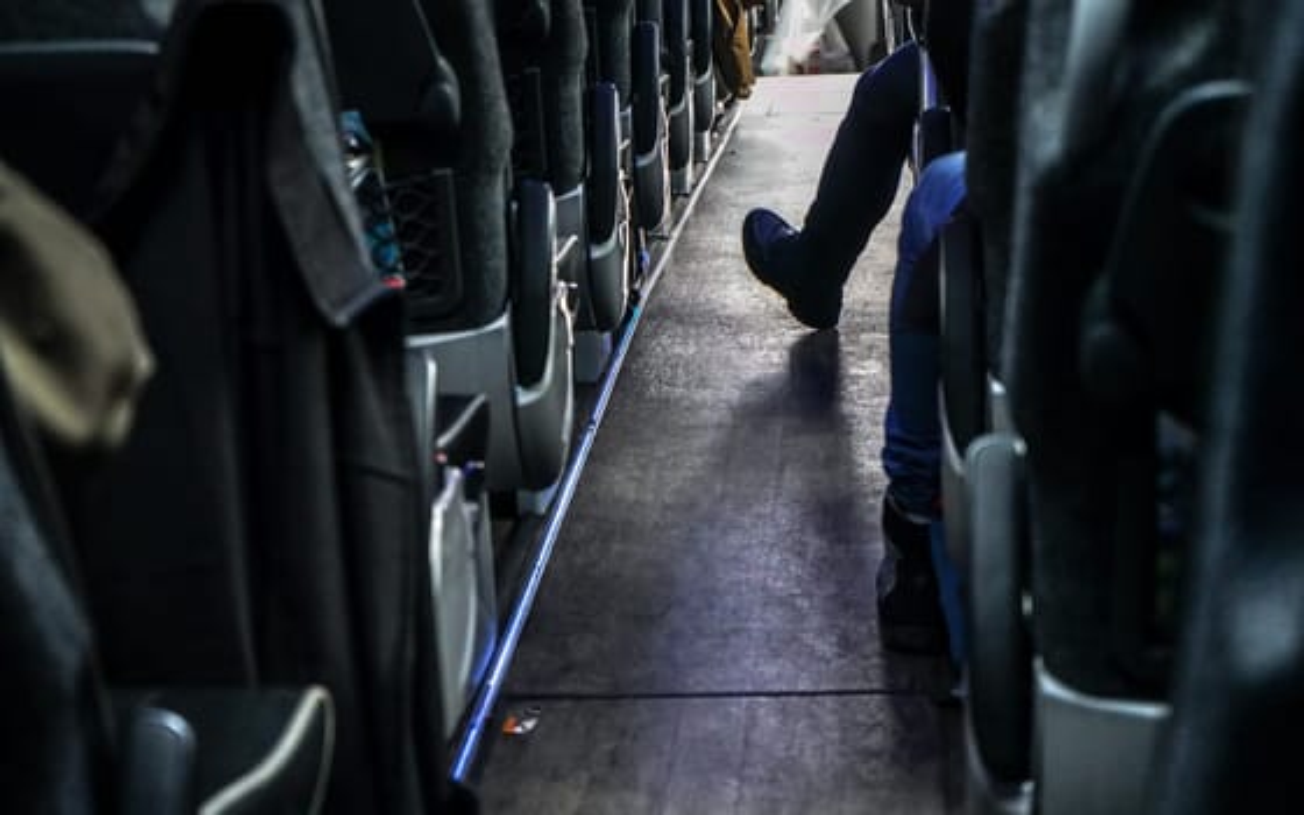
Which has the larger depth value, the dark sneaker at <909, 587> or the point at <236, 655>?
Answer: The dark sneaker at <909, 587>.
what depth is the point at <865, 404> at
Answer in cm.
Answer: 422.0 centimeters.
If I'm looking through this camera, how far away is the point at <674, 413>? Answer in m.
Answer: 4.213 meters.
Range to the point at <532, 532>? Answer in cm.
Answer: 365.1 centimeters.
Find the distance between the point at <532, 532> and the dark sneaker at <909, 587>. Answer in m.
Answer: 0.577 meters.
